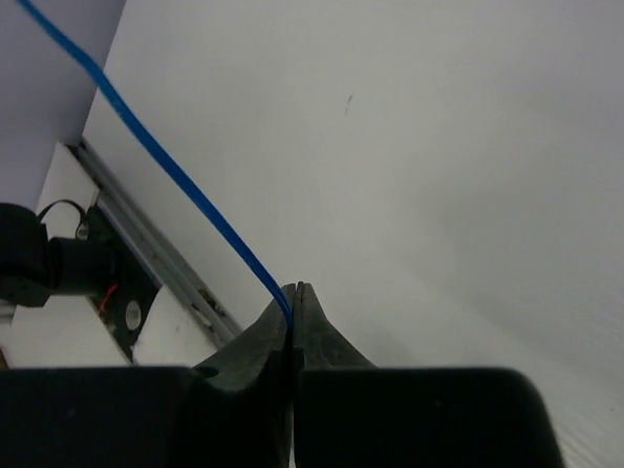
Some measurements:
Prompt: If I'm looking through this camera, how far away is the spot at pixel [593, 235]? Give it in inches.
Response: 7.1 inches

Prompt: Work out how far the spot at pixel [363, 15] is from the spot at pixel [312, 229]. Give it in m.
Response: 0.147 meters

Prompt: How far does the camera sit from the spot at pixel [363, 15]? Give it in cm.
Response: 27.7 centimeters

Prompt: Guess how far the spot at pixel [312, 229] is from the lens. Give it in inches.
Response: 11.3 inches

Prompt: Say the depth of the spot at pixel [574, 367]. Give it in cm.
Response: 17.8 centimeters

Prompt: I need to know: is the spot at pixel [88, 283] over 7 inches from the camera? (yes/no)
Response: yes

